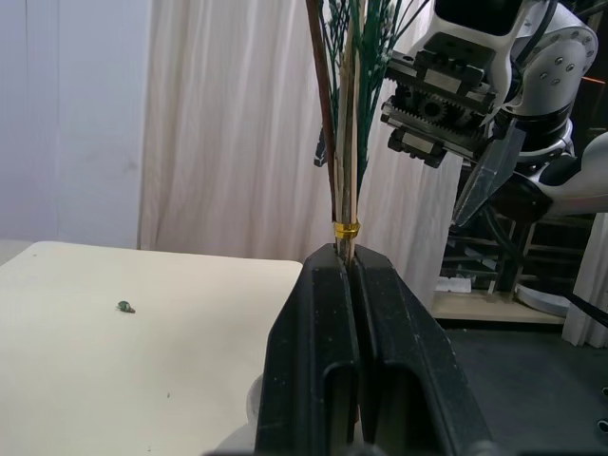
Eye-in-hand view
Query: Quick one: depth of the light curtain located at (229,124)? Give it in centimeters.
Result: 105.7 cm
Query: how much further back is the point at (61,49) compared to the small green scrap located at (126,306)
Give it in centimeters.
Result: 45.6 cm
Query: Tell me how far it is between the point at (277,38) and the small green scrap located at (126,306). Give it in centimeters.
Result: 83.4 cm
